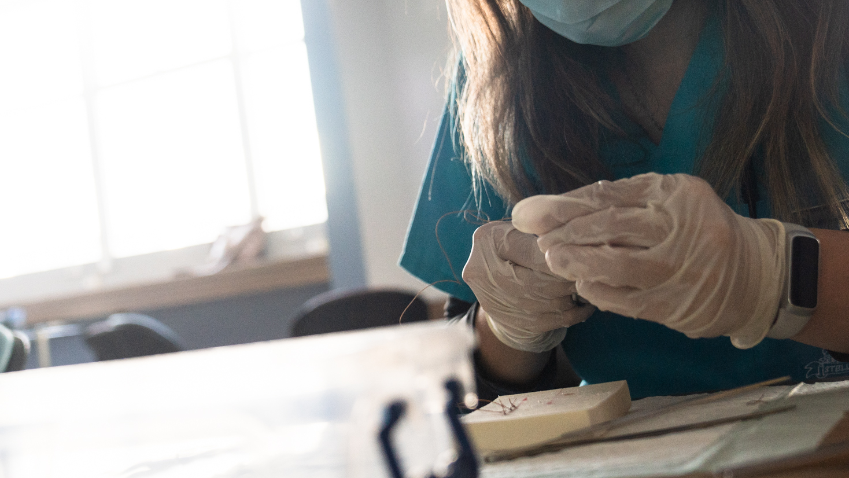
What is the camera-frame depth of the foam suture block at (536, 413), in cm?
71.5
